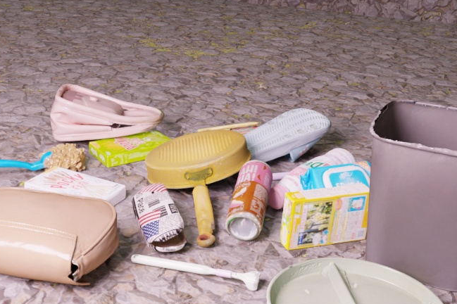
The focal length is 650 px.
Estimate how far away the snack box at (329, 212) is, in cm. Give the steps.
Edges: (281, 222), (368, 210)
Real size ≈ 13.5 cm
Size in pixels = √((368 - 281)² + (222 - 210)²) = 88 px
Distance = focal length × real size / size in pixels = 650 × 13.5 / 88 = 99.7 cm
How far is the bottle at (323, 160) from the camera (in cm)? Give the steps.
Edges: (268, 203), (350, 152)
Real size ≈ 17.1 cm
Size in pixels = √((350 - 268)² + (203 - 152)²) = 97 px
Distance = focal length × real size / size in pixels = 650 × 17.1 / 97 = 114.6 cm
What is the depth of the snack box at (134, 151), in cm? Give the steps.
Edges: (90, 153), (170, 139)
Real size ≈ 16.4 cm
Size in pixels = √((170 - 90)² + (153 - 139)²) = 81 px
Distance = focal length × real size / size in pixels = 650 × 16.4 / 81 = 131.6 cm
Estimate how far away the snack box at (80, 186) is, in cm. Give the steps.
Edges: (28, 179), (125, 197)
Real size ≈ 16.9 cm
Size in pixels = √((125 - 28)² + (197 - 179)²) = 99 px
Distance = focal length × real size / size in pixels = 650 × 16.9 / 99 = 111.0 cm
